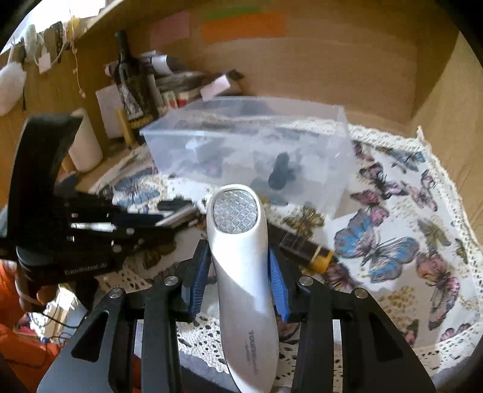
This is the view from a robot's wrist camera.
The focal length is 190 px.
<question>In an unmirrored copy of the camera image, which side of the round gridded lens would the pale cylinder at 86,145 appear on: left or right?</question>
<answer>Left.</answer>
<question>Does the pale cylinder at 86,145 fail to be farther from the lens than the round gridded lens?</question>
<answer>No.</answer>
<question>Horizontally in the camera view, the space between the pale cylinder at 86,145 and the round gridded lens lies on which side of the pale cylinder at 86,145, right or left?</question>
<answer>Right.</answer>
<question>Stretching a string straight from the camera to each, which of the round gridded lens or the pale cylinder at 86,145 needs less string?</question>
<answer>The round gridded lens.</answer>
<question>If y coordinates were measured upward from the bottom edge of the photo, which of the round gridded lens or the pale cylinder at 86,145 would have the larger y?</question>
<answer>The pale cylinder.</answer>
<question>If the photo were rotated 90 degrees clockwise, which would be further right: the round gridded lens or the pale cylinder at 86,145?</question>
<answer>The pale cylinder.</answer>
